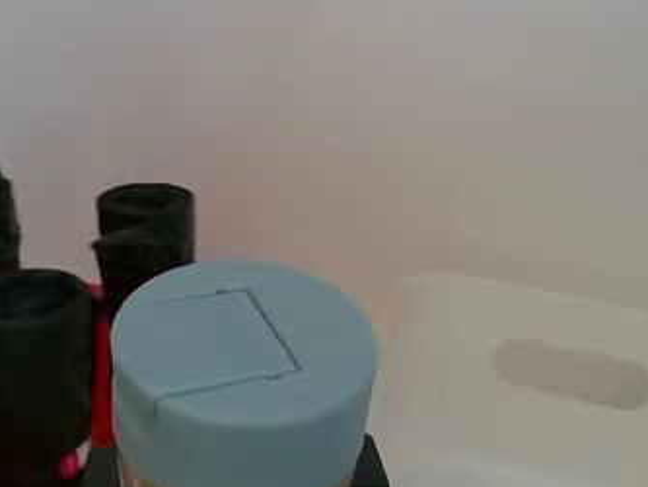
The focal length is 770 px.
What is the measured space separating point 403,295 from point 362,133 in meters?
0.12

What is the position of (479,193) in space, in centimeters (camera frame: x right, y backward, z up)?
(9.0, -46.8, 2.9)

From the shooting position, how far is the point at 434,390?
442 mm

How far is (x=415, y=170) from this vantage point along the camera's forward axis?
47.3cm

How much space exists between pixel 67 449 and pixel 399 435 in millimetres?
211

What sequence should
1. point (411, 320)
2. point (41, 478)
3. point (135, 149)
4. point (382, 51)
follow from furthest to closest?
point (135, 149) → point (382, 51) → point (411, 320) → point (41, 478)

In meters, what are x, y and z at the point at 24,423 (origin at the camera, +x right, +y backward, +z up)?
(-0.112, -0.276, -0.068)

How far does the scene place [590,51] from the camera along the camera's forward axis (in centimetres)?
41.7

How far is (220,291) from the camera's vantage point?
5.56 inches

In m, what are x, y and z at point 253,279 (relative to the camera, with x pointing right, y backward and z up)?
(-0.013, -0.144, -0.007)

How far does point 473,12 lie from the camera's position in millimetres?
421

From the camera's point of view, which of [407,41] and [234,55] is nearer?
[407,41]

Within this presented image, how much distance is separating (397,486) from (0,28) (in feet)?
1.28

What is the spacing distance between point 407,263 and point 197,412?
0.40 m

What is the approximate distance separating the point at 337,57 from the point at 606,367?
0.731 ft

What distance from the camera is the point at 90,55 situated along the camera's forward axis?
0.49 metres

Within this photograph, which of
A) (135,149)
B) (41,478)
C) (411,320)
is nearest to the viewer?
(41,478)

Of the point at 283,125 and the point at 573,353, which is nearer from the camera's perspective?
the point at 573,353

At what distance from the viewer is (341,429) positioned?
0.412ft

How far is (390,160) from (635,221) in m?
0.14

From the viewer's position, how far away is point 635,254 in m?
0.46

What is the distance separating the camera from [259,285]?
143mm

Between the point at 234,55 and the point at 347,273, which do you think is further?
the point at 347,273
